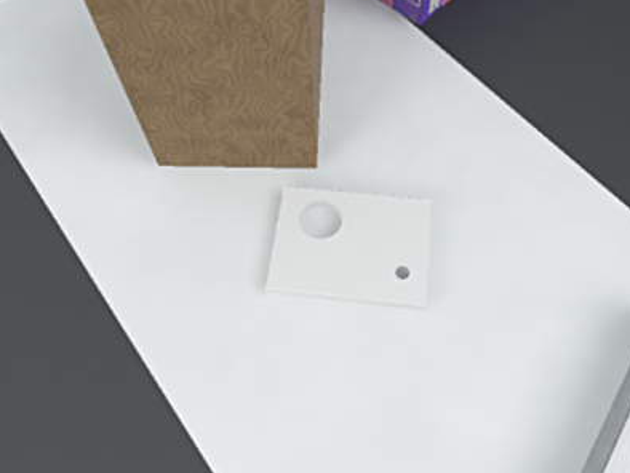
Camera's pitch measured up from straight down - 27 degrees
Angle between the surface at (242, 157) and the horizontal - 90 degrees
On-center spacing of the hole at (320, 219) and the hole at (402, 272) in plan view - 6 cm
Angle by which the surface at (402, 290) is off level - 0 degrees
